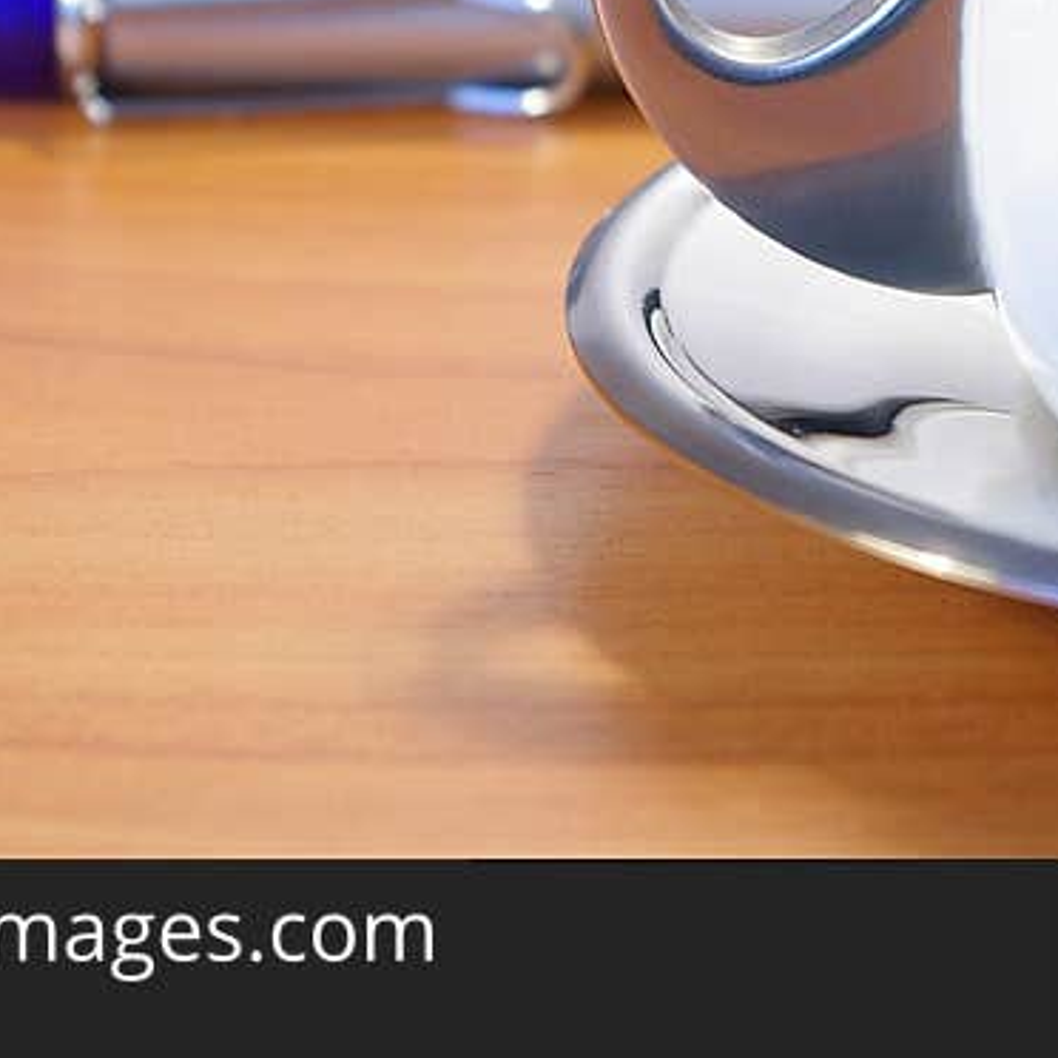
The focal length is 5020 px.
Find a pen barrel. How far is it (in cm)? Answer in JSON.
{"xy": [268, 1], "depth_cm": 37.7}
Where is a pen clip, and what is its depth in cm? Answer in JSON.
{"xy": [328, 52], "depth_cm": 37.8}
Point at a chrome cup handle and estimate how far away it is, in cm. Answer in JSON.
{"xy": [885, 52], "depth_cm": 30.3}
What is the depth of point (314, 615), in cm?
29.8
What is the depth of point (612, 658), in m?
0.29
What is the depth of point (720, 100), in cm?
30.4
